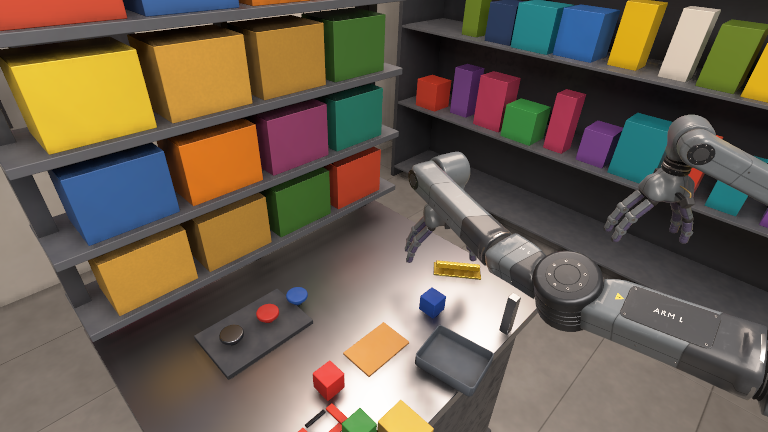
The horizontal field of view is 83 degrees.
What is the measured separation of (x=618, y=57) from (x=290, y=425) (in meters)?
2.134

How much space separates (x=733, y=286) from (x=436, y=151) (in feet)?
6.899

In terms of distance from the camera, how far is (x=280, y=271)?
127.6 cm

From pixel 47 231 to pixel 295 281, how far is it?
1.916 ft

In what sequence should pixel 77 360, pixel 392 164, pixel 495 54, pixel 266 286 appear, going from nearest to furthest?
1. pixel 266 286
2. pixel 77 360
3. pixel 495 54
4. pixel 392 164

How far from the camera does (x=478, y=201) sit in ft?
9.672

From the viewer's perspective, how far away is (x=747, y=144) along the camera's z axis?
6.952 ft

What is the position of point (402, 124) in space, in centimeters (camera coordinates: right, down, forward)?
(13.7, -67.7, 320.3)

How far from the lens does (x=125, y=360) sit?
100.4cm

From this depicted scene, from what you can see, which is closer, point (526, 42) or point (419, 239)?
point (419, 239)

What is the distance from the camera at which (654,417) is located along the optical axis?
1779 millimetres

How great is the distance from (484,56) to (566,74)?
57.8 centimetres

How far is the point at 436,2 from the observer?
292.0 cm

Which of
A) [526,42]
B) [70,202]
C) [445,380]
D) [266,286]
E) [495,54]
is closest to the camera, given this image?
[70,202]

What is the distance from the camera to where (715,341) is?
1.881 feet

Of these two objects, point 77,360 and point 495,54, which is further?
point 495,54

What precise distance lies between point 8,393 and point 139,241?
1437mm

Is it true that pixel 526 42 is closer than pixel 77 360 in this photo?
No

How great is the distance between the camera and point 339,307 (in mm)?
1166

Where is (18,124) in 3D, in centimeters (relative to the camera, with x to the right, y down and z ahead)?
(-159.7, -40.0, 189.1)

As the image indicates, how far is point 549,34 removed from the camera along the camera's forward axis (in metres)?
2.192

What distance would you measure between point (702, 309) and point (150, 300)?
42.22 inches

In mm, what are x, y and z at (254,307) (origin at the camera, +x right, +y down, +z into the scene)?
(-339, 240, 1134)
